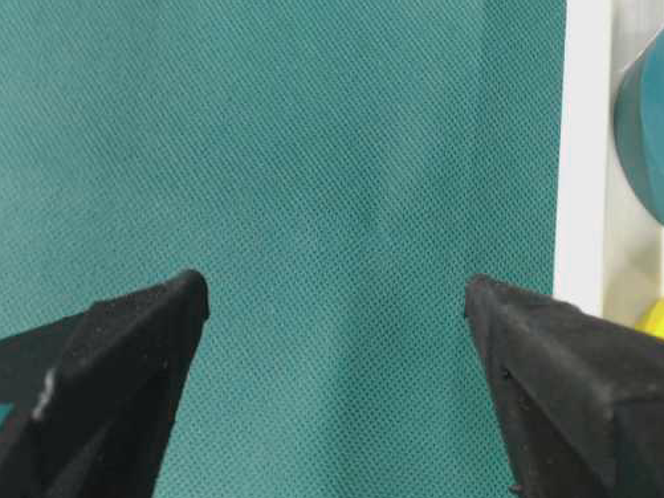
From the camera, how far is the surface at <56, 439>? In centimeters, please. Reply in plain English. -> 9.6 cm from the camera.
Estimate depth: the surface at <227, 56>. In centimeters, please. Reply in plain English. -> Around 23.5 cm.
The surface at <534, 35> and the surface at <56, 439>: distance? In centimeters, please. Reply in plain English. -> It comes to 19.0 cm.
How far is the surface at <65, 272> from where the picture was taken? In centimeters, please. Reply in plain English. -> I'd estimate 21.7 cm.
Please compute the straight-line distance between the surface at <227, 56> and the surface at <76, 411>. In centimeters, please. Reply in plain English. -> approx 15.1 cm
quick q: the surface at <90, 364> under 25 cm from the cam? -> yes
